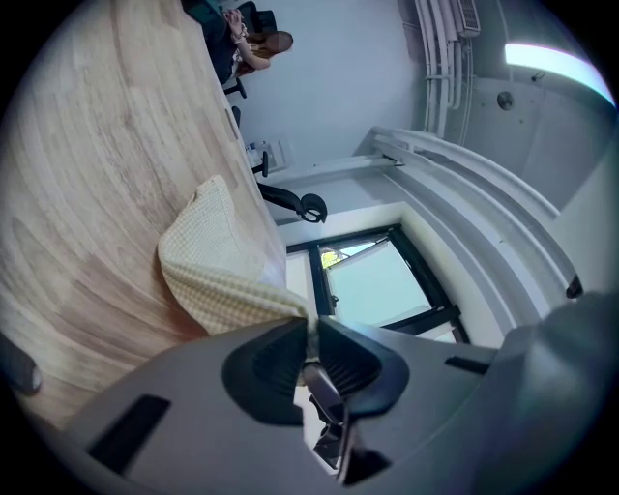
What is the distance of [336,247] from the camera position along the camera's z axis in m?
1.37

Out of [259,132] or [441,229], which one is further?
[259,132]

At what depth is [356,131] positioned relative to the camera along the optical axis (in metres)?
1.53

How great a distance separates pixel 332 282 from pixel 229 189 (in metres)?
1.27

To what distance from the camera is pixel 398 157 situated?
122.8 centimetres

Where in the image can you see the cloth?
(218,266)

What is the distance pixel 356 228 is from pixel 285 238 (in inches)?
25.26

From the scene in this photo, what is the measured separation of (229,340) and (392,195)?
59.81 inches

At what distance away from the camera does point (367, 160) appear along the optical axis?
1.41 metres

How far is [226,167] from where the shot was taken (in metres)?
0.34

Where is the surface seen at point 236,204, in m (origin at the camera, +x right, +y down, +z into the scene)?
(-0.202, -0.114, 0.370)

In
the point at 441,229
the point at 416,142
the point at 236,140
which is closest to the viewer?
the point at 236,140

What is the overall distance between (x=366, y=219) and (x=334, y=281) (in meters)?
0.67

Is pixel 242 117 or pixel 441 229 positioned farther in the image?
pixel 242 117

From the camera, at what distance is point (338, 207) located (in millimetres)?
1213

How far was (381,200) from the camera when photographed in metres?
1.20

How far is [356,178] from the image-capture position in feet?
5.36

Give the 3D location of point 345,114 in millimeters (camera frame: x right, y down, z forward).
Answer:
(431, -1581, 1380)
